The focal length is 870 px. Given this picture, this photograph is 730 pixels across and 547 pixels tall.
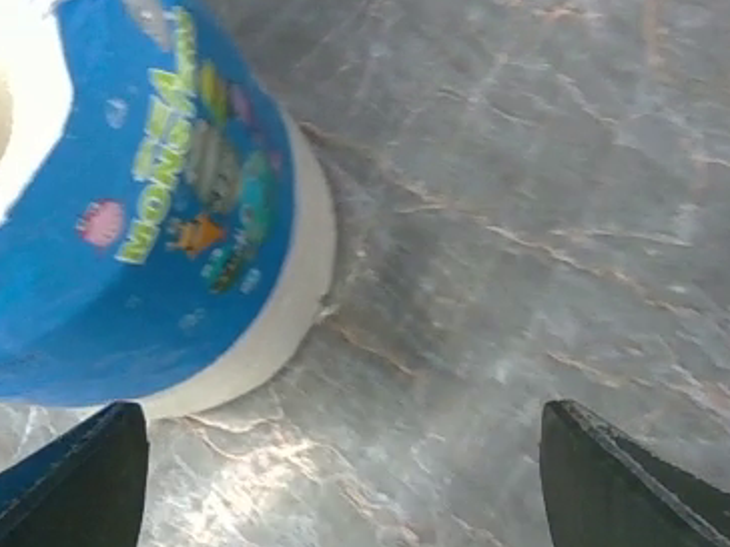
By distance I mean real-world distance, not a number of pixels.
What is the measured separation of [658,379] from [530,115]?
0.084 metres

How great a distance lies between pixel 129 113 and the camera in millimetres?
149

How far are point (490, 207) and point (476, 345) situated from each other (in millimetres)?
40

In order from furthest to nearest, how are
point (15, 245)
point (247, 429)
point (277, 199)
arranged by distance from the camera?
point (247, 429) → point (277, 199) → point (15, 245)

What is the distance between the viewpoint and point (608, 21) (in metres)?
0.255

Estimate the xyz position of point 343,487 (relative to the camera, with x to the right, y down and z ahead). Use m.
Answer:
(-0.006, 0.061, 0.244)

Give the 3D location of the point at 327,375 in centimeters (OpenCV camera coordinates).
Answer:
(-1.1, 3.0, 25.3)

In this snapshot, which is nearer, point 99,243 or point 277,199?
point 99,243

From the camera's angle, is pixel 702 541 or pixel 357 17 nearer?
pixel 702 541

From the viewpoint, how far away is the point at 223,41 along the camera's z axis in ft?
0.617

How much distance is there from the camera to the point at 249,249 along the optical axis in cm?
19.4

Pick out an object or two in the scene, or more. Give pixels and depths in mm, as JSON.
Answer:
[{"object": "roll", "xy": [9, 137], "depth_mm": 144}]

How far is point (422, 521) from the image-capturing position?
0.236 m

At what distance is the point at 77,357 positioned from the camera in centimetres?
16.6

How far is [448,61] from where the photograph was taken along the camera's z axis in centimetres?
26.6

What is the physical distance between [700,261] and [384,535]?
114mm

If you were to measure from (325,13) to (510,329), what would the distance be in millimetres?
119

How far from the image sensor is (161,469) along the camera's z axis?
0.260 m
